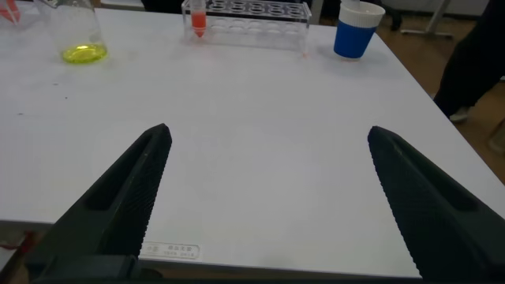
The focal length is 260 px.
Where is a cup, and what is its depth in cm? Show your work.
Location: (360, 18)
Edge pixels: (337, 27), (373, 32)
Span in the image = sqrt((373 - 337)**2 + (32 - 27)**2) = 36 px
Actual span ~ 6.4 cm
Distance = focal length * actual span / span in the image = 260 * 6.4 / 36 = 46.2 cm
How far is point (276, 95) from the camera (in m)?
0.399
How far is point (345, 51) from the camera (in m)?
0.494
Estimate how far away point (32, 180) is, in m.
0.257
